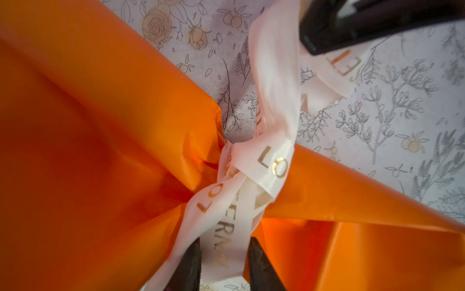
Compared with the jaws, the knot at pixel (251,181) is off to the right.
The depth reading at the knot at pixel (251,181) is eight centimetres.
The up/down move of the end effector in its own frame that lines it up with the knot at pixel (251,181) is four centimetres up.
